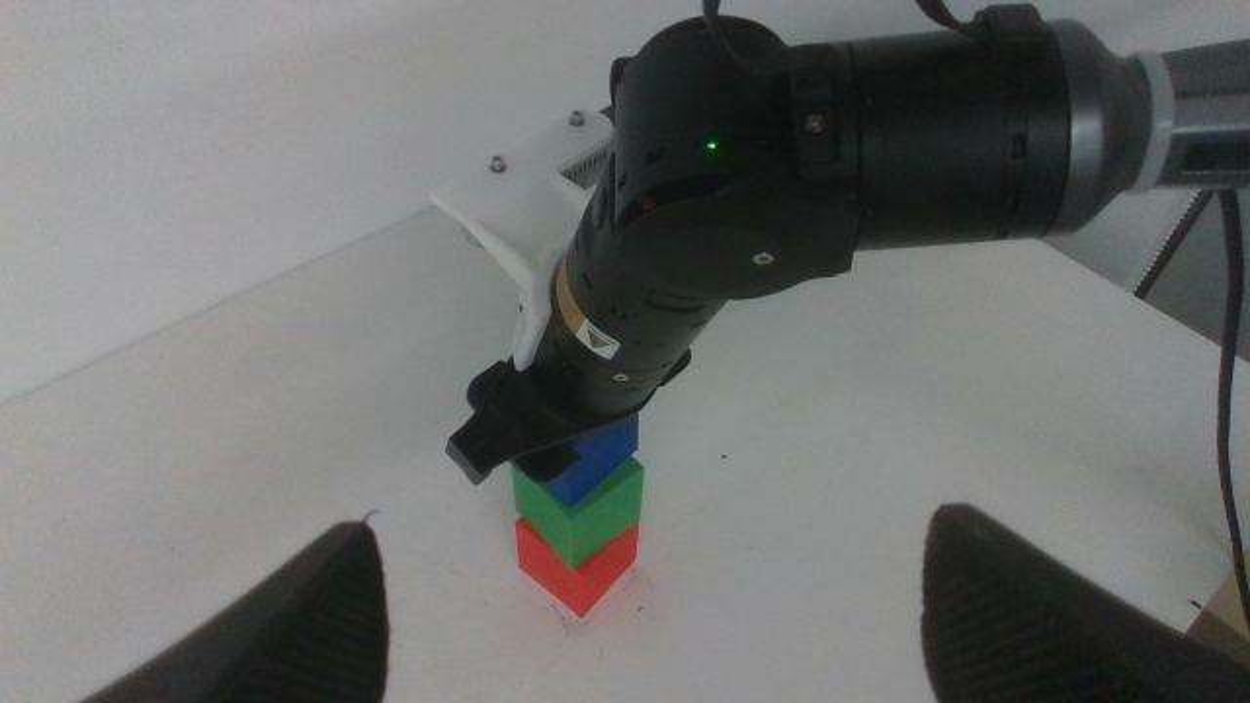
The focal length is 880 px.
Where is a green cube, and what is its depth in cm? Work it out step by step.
Location: (579, 528)
Edges: (526, 519), (639, 509)
Apparent size = √((639 - 526)² + (519 - 509)²) = 113 px
Physical size ≈ 6.1 cm
Distance = focal length × physical size / apparent size = 880 × 6.1 / 113 = 47.5 cm
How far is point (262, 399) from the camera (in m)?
0.61
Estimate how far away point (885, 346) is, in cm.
64.2
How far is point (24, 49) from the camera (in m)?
0.48
